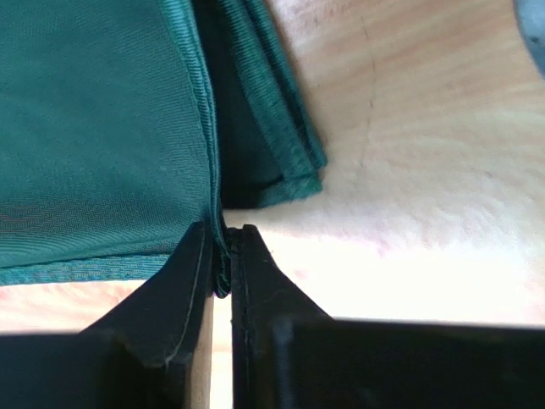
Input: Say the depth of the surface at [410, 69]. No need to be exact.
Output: Maybe 4 inches.
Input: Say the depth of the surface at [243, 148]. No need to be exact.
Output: Maybe 5 inches.
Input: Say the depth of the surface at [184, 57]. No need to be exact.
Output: Maybe 5 inches.
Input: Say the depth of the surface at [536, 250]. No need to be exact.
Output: Maybe 5 inches.
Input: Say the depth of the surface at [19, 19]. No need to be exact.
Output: Maybe 5 inches.
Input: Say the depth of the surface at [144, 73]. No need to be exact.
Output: Maybe 5 inches.
